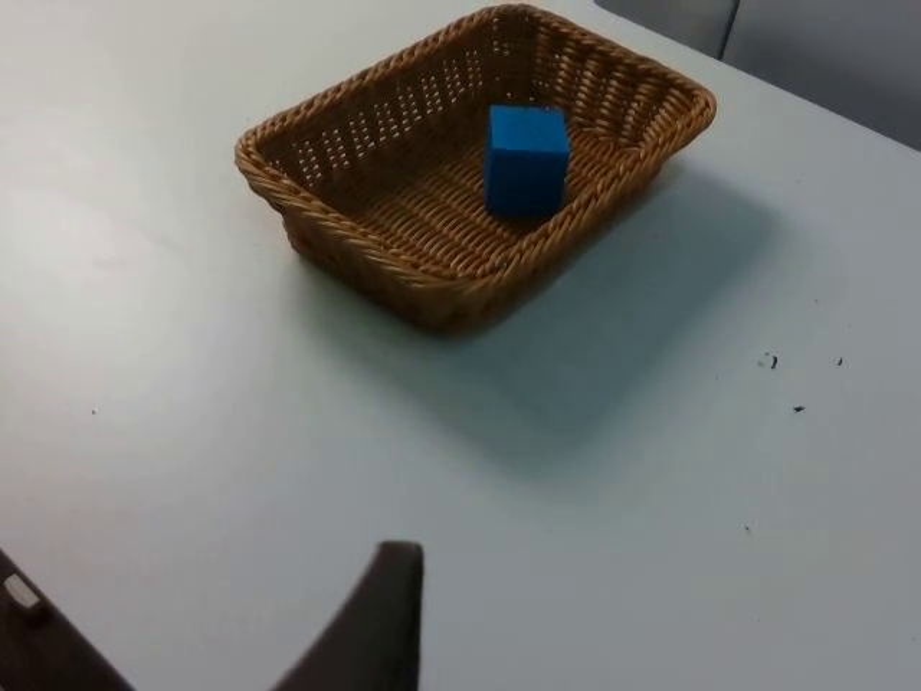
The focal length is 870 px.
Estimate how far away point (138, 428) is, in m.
0.464
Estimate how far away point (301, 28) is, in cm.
75.2
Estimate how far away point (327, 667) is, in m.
0.084
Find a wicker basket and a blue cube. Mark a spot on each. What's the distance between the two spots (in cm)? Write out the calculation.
Wicker basket: pixel (369, 169), depth ≈ 60.5 cm
Blue cube: pixel (525, 144), depth ≈ 55.4 cm
Offset across the image ≈ 10.4 cm
Depth offset = 60.5 - 55.4 = 5.1 cm
Distance = √(offset across the image² + depth offset²) = √(10.4² + 5.1²) = 11.6 cm
